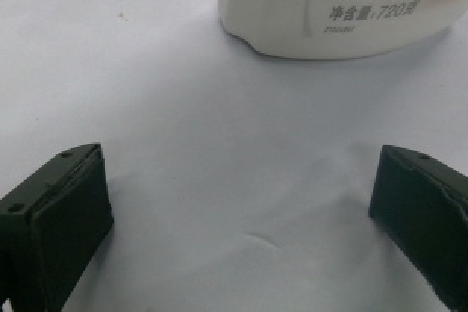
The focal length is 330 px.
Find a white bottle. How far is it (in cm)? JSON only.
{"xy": [299, 21], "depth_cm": 10.9}
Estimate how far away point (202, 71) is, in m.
0.12
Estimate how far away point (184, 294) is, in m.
0.09
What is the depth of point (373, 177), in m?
0.11
